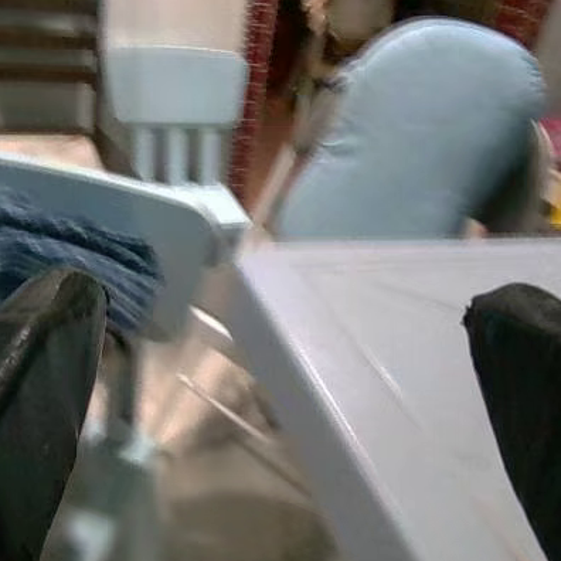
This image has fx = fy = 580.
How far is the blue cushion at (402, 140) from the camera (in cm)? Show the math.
Actual size: about 27.4 cm
Endpoints: (338, 111), (499, 186)
Apparent size = sqrt((499 - 338)^2 + (186 - 111)^2) = 178 px
Distance from the camera = focal length * actual size / apparent size = 580 * 27.4 / 178 = 89.3 cm
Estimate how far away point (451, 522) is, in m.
0.191
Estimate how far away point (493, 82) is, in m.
0.820
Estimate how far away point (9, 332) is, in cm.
7.3
